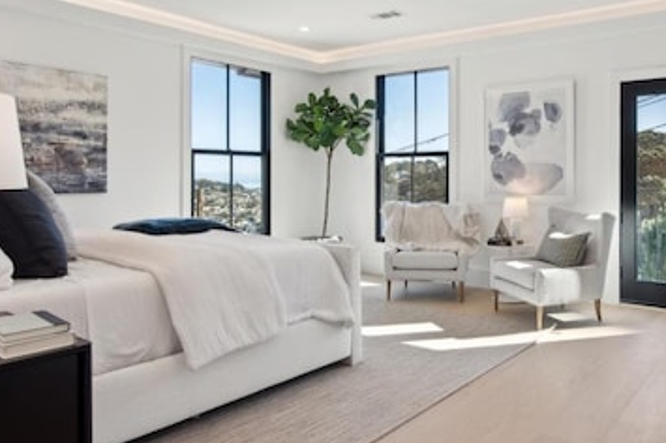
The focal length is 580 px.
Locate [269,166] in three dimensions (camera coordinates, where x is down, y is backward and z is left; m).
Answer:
(-0.65, -6.92, 0.70)

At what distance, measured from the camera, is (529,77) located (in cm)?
556

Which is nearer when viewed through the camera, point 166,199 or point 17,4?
point 17,4

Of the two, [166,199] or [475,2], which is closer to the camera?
[475,2]

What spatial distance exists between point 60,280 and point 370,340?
2185 millimetres

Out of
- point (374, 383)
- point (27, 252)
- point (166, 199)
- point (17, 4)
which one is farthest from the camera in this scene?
point (166, 199)

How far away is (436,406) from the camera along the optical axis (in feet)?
10.00

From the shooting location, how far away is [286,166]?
7.09 m

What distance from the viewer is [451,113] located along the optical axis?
6202mm

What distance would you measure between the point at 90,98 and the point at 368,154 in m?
3.03

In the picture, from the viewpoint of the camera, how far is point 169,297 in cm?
281

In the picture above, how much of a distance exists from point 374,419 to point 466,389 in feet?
2.11

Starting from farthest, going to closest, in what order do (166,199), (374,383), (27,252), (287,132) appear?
(287,132), (166,199), (374,383), (27,252)

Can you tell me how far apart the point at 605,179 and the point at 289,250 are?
3.28m

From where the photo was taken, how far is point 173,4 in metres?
5.30

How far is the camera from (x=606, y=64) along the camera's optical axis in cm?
504

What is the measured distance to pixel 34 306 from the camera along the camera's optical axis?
245 centimetres

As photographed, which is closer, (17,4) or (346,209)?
(17,4)

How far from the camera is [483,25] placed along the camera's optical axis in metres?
5.66

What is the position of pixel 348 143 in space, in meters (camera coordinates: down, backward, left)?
(-0.92, -6.89, -0.20)

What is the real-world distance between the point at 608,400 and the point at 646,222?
2.55 m

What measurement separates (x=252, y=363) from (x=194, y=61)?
3.97 m

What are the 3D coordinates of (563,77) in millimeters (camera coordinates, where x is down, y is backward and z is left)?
(-1390, -5300, -2234)
